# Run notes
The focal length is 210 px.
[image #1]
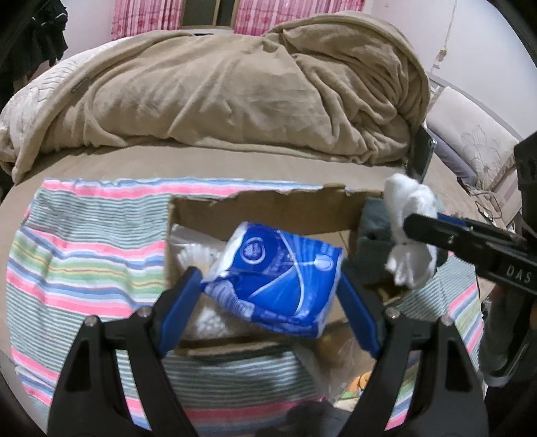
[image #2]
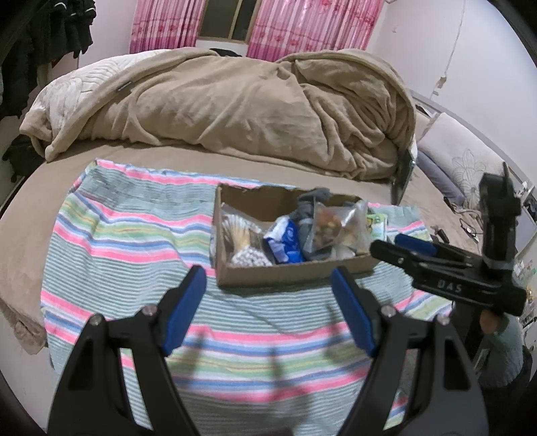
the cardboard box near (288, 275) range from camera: 232 millimeters
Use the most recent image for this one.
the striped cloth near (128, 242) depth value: 242 millimeters
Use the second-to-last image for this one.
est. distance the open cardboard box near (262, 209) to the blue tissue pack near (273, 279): 106 millimeters
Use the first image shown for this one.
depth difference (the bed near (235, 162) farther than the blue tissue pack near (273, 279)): 267 millimeters
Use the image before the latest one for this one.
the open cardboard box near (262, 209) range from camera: 198 millimeters
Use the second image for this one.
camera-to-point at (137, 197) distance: 303 millimeters
